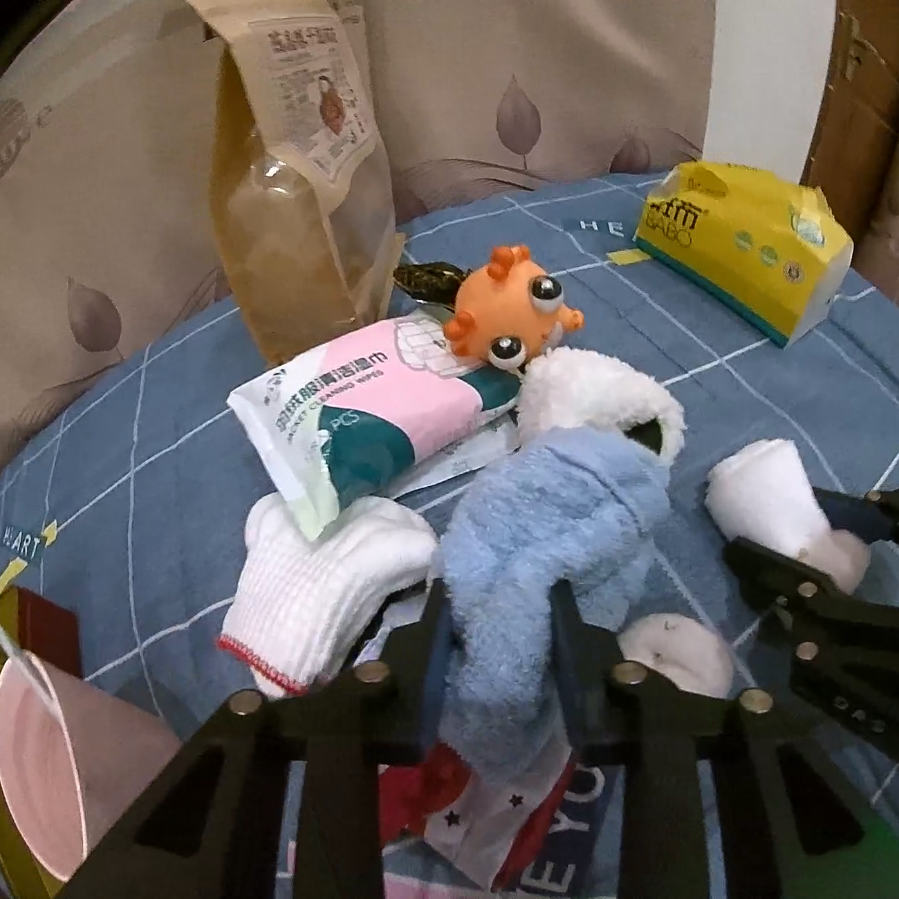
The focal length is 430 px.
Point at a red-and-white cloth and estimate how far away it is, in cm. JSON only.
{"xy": [480, 810], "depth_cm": 9.7}
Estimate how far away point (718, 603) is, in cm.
15.4
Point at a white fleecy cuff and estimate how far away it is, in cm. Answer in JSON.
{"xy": [597, 395], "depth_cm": 15.7}
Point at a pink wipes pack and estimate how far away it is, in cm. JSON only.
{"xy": [369, 409], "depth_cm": 15.6}
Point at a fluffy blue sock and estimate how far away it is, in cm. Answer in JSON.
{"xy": [549, 526], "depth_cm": 11.9}
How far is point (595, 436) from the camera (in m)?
0.129
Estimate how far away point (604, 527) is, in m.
0.120
